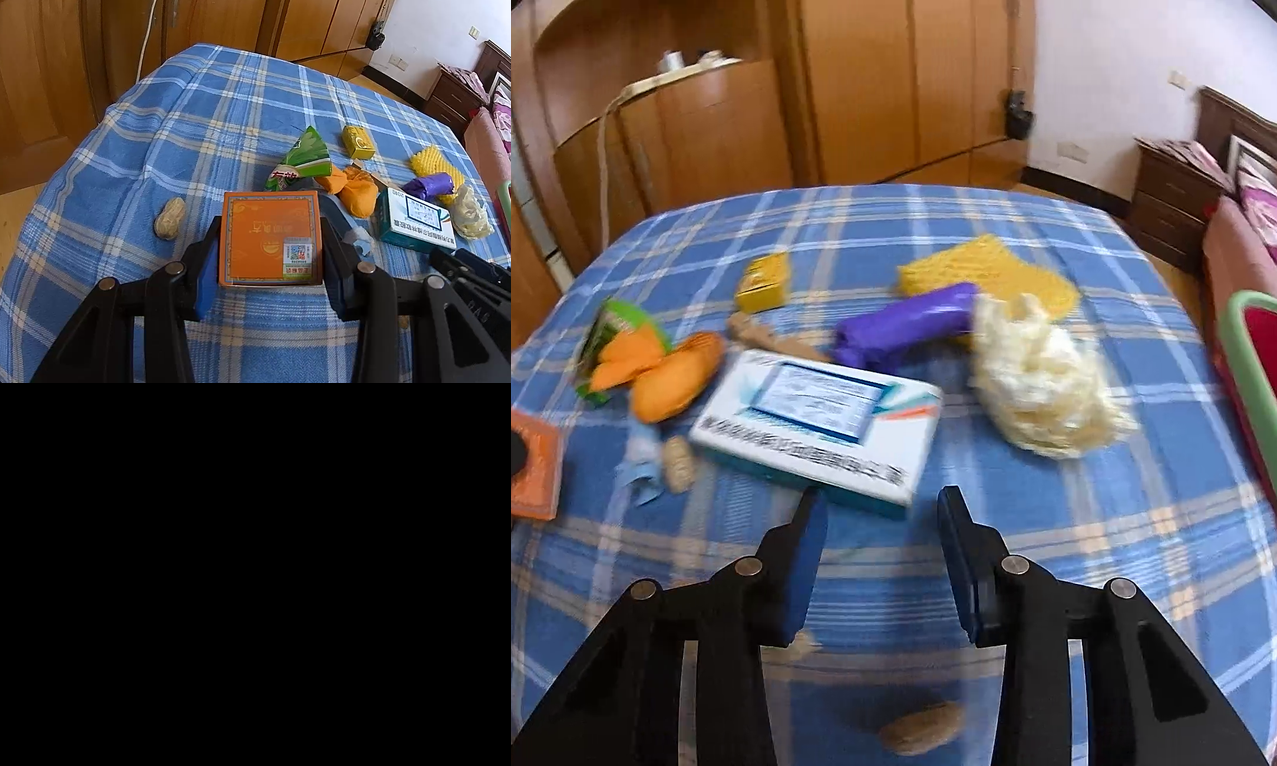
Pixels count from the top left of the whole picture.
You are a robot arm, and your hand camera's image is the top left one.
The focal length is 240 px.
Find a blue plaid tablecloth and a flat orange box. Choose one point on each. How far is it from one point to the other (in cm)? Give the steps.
Blue plaid tablecloth: at (207, 122), depth ≈ 23.7 cm
Flat orange box: at (271, 239), depth ≈ 9.7 cm
Gap across the image ≈ 9.9 cm
Depth gap = 23.7 - 9.7 = 14.0 cm
Distance = sqrt(gap across the image^2 + depth gap^2) = sqrt(9.9^2 + 14.0^2) = 17.1 cm
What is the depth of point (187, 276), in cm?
7.4
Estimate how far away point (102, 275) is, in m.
0.105
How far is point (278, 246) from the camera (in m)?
0.096
